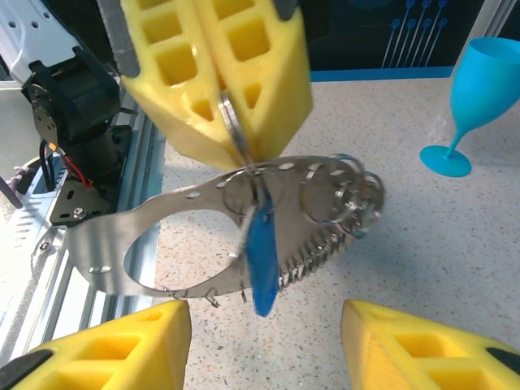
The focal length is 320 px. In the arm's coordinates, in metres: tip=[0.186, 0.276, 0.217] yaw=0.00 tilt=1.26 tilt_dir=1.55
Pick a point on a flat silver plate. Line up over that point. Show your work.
Flat silver plate: pixel (122, 244)
Spot straight below the gripper: below the image
Error right in the image ~ -0.046 m
Error up in the image ~ 0.019 m
Image right, in the arm's axes = (cos(yaw), sin(yaw)) = (cos(0.00), sin(0.00)) = (1.000, 0.000)
Image up, in the arm's axes = (-sin(yaw), cos(yaw)) = (0.000, 1.000)
Move = error right * image right + error up * image up = -0.046 * (1.000, 0.000) + 0.019 * (0.000, 1.000) = (-0.046, 0.019) m
Target = tip + move = (0.186, 0.276) + (-0.046, 0.019) = (0.140, 0.295) m
Length of the move = sqrt((-0.046)**2 + 0.019**2) = 0.050 m
Lined up before moving (within 0.02 m)? 0.050 >= 0.02, so no
